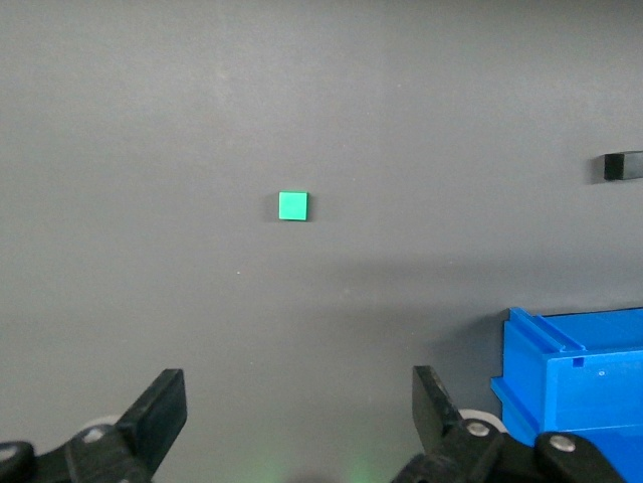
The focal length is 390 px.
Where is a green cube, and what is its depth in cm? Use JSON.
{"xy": [293, 201], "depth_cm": 52.1}
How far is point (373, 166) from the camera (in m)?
0.536
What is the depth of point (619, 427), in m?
0.615
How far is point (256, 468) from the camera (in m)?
0.628
